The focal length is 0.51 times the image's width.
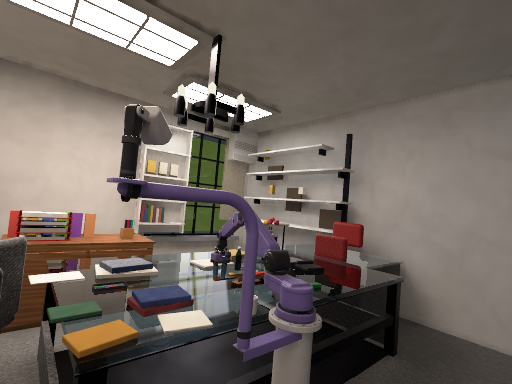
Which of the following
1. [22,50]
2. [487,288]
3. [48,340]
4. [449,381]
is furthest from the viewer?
[22,50]

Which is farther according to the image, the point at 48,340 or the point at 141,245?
the point at 141,245

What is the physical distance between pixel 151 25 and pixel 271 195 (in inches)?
149.58

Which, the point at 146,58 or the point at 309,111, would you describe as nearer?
the point at 146,58

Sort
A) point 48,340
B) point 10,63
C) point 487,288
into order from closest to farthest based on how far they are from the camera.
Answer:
point 48,340 → point 487,288 → point 10,63

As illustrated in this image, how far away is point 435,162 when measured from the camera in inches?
136.12

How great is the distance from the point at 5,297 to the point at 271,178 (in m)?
4.412

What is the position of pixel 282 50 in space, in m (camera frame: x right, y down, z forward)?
(0.282, -1.506, 2.883)

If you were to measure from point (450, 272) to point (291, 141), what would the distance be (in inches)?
131.61

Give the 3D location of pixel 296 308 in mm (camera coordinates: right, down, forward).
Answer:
(121, 347, 807)

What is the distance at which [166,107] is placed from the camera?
501.4cm

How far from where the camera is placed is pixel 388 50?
2.728 m

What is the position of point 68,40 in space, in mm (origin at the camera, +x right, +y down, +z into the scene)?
(-2102, -1698, 3037)

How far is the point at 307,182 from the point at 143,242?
9.877 feet

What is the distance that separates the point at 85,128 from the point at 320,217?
4.002 meters

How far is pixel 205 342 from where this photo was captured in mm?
2496

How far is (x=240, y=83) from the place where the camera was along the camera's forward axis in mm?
3757

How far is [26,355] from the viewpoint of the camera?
2.115 meters

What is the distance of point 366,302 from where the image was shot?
305.3 cm

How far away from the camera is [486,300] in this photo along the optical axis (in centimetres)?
296.1

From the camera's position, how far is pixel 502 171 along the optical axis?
296.2 centimetres

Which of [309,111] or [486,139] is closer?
[486,139]

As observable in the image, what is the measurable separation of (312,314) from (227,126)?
17.973 ft
